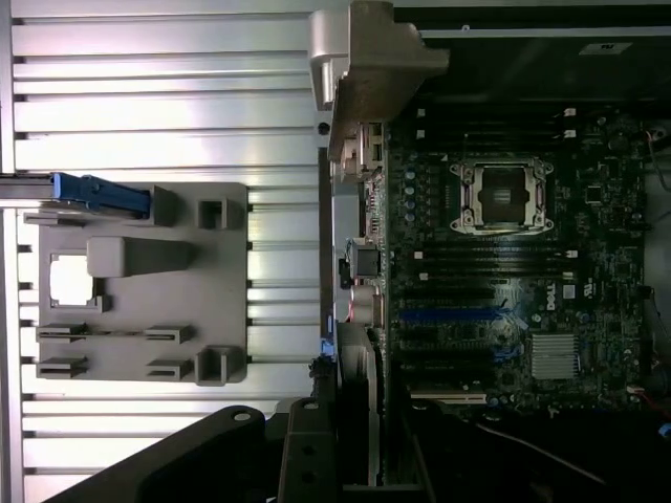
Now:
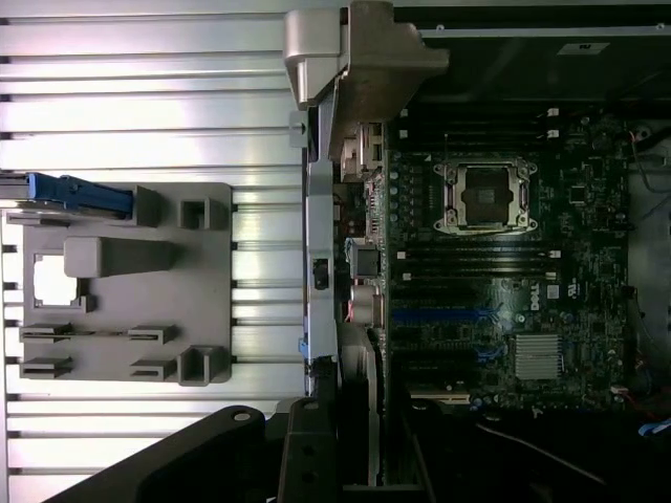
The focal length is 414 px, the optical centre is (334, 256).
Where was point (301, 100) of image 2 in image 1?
[326, 100]
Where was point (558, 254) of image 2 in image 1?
[574, 253]
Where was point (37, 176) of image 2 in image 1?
[62, 176]
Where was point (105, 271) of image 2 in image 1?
[127, 271]
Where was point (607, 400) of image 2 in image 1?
[623, 400]
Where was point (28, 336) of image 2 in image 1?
[45, 336]
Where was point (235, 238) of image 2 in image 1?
[250, 238]
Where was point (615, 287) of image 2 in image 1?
[631, 287]
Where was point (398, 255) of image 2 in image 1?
[416, 255]
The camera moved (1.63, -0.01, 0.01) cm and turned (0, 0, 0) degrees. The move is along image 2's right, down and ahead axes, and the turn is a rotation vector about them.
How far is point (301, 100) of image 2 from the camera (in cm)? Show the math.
Match in image 1: (326, 100)
Lens distortion: small
Without the rotation = (326, 100) rotated by (0, 0, 0) degrees = (326, 100)
Parallax in x = 326 − 301 = 25 px
Pixels from centre = 326 − 334 = -8 px
Depth = (focal length × move right − pixels from centre × move ahead) ÷ parallax = (414 × 1.63 − (-8) × 0.01) ÷ 25 = (674.82 − (-0.08)) ÷ 25 = 674.9 ÷ 25 = 27.0 cm
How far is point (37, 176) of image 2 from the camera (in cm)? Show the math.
Match in image 1: (62, 176)
Lens distortion: small
Without the rotation = (62, 176) rotated by (0, 0, 0) degrees = (62, 176)
Parallax in x = 62 − 37 = 25 px
Pixels from centre = 62 − 334 = -272 px
Depth = (focal length × move right − pixels from centre × move ahead) ÷ parallax = (414 × 1.63 − (-272) × 0.01) ÷ 25 = (674.82 − (-2.72)) ÷ 25 = 677.54 ÷ 25 = 27.1 cm
